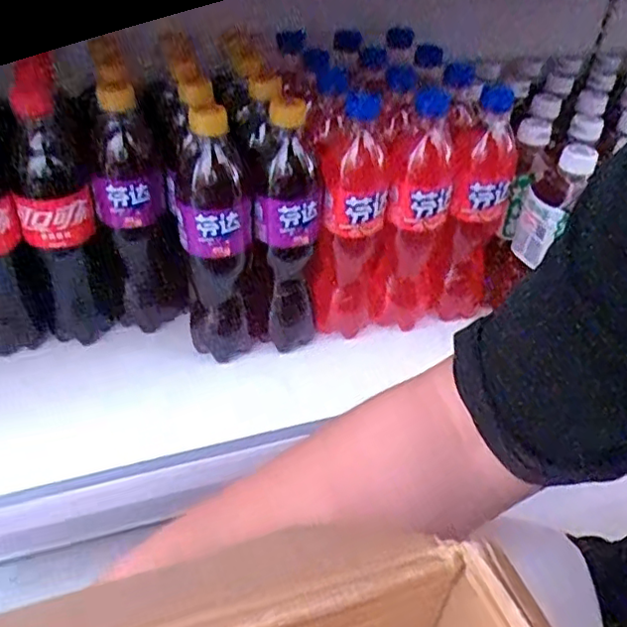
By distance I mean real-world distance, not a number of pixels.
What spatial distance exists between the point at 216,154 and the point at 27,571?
376 mm

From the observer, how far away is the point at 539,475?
344 mm

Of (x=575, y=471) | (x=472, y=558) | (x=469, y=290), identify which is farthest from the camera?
(x=469, y=290)

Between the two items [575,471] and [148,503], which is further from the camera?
[148,503]

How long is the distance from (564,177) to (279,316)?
289mm

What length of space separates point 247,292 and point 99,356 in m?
0.179

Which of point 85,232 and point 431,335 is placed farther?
point 431,335

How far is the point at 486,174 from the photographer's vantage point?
1.805 ft

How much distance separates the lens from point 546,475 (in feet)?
1.123

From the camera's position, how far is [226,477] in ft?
1.702

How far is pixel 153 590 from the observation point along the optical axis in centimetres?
31.2

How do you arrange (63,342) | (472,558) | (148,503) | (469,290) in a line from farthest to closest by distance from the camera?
(469,290)
(63,342)
(148,503)
(472,558)

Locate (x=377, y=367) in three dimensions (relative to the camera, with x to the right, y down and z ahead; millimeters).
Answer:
(70, 59, 676)

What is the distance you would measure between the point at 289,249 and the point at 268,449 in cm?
17.3

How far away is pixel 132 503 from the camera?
1.626 ft

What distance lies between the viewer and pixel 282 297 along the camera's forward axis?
571mm

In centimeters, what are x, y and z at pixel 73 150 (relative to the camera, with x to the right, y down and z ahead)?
(-19.4, -13.2, 49.7)

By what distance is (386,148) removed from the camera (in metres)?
0.527

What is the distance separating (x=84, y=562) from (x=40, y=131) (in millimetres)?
354

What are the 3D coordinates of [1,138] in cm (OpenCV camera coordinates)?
(-24.4, -13.7, 48.0)

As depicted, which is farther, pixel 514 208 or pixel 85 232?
pixel 514 208

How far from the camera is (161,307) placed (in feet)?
1.971

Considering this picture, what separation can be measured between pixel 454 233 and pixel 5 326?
0.430m
